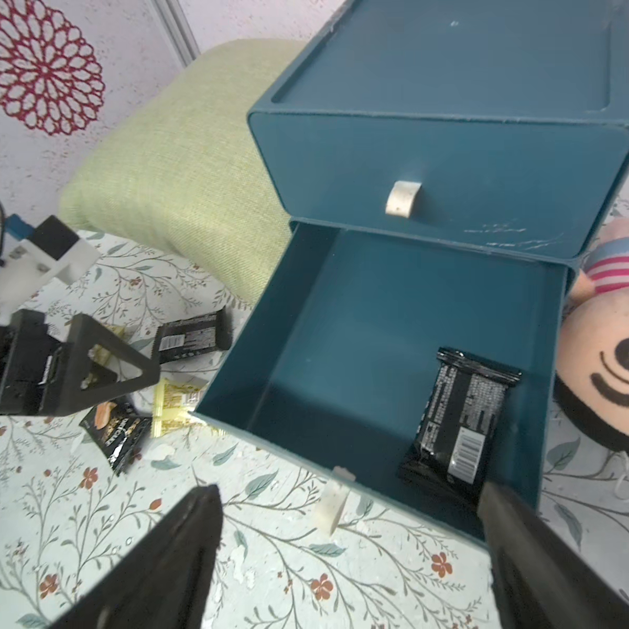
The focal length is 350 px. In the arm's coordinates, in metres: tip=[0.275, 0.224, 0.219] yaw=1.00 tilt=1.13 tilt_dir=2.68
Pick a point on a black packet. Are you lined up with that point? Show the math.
Black packet: at (446, 459)
Where the gripper would land, going straight down: (409, 566)
Error right in the image ≈ 0.032 m
Error up in the image ≈ 0.044 m
Image right, in the arm's axes = (cos(yaw), sin(yaw)) = (cos(1.00), sin(1.00)) = (0.540, 0.841)
Image up, in the arm's axes = (-sin(yaw), cos(yaw)) = (-0.841, 0.540)
Move = error right * image right + error up * image up = 0.032 * (0.540, 0.841) + 0.044 * (-0.841, 0.540) = (-0.020, 0.051) m
Goal = tip + move = (0.275, 0.224) + (-0.020, 0.051) = (0.255, 0.275) m
Length of the move = sqrt((-0.020)^2 + 0.051^2) = 0.055 m
Lined up (within 0.02 m)? 0.055 >= 0.02, so no
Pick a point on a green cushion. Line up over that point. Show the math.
Green cushion: at (173, 186)
Where the gripper would land, going straight down: (409, 566)
Error right in the image ≈ -0.205 m
Error up in the image ≈ 0.294 m
Image right, in the arm's axes = (cos(yaw), sin(yaw)) = (cos(1.00), sin(1.00)) = (0.540, 0.841)
Image up, in the arm's axes = (-sin(yaw), cos(yaw)) = (-0.841, 0.540)
Move = error right * image right + error up * image up = -0.205 * (0.540, 0.841) + 0.294 * (-0.841, 0.540) = (-0.358, -0.014) m
Goal = tip + move = (0.275, 0.224) + (-0.358, -0.014) = (-0.083, 0.210) m
Length of the move = sqrt((-0.358)^2 + (-0.014)^2) = 0.358 m
Already lined up (within 0.02 m)? 0.358 >= 0.02, so no
